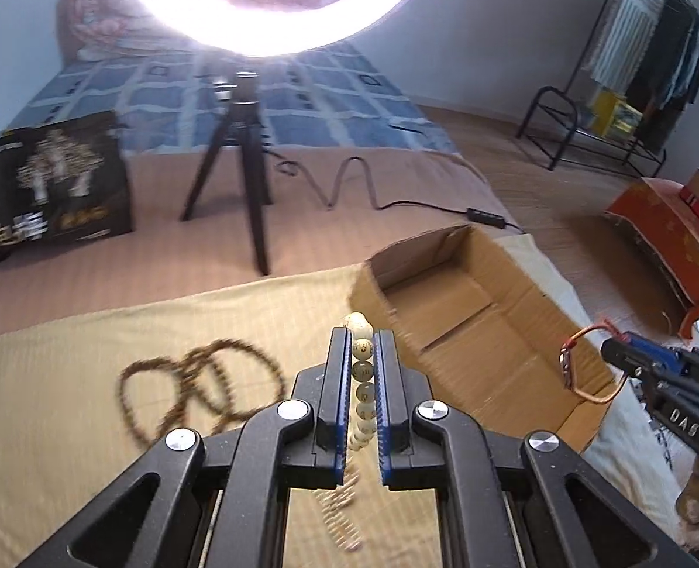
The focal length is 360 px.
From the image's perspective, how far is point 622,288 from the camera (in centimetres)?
108.7

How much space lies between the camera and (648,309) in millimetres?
1054

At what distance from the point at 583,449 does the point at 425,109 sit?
1.79 metres

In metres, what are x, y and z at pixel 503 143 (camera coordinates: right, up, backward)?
(0.811, 0.725, -1.662)

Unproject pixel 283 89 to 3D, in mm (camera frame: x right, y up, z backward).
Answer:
(-157, 447, -739)

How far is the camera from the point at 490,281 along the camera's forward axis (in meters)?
0.40

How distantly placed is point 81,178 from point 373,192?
1.271 ft

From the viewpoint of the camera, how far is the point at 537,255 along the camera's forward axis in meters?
0.50

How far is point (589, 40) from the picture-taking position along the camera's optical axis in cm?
117.6

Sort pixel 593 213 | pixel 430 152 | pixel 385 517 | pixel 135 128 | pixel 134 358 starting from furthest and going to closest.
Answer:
pixel 593 213, pixel 430 152, pixel 135 128, pixel 134 358, pixel 385 517

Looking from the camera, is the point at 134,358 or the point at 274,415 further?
the point at 134,358

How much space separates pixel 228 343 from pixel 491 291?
0.968 ft

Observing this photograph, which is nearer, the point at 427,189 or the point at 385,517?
the point at 385,517

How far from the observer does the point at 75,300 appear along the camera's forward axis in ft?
0.95

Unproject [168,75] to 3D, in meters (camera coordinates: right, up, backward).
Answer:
(-0.445, 0.489, -0.682)

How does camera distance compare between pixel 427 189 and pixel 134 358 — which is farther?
pixel 427 189

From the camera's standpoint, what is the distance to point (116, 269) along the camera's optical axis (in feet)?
1.07

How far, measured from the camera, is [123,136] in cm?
48.0

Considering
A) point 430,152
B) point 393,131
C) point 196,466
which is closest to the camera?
point 196,466

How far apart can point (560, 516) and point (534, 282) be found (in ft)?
1.18

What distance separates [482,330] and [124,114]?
687 mm

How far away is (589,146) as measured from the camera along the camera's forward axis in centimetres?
206.5

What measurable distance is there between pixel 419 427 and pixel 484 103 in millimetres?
2154
